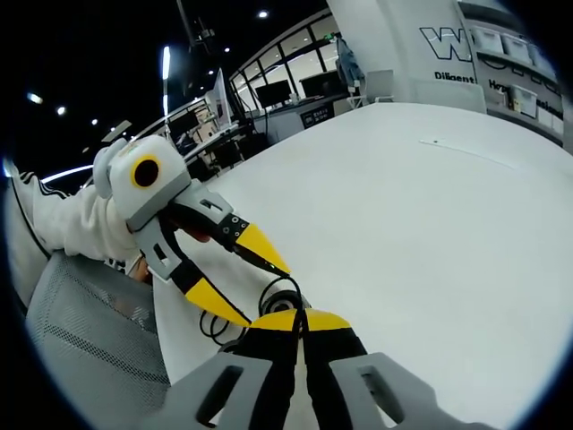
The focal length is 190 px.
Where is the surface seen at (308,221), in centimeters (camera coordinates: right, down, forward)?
(1.6, 0.2, 23.8)

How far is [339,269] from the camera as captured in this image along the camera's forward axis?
169 millimetres

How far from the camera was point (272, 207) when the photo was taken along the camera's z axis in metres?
0.294

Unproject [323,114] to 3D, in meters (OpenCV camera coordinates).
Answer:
(0.338, -1.274, 2.017)

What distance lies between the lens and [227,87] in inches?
21.48

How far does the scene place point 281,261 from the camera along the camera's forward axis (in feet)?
0.443

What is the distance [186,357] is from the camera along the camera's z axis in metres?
0.129

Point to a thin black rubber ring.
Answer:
[278, 288]

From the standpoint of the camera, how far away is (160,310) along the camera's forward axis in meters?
0.190

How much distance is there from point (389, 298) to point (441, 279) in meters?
0.051

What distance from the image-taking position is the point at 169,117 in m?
4.084

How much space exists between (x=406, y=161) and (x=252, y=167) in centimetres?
38.2

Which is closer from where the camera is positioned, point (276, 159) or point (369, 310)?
point (369, 310)

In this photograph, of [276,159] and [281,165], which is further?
[276,159]

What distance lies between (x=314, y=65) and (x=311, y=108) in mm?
2038

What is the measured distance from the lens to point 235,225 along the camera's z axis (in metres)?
0.144

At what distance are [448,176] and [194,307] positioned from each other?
1.268 ft
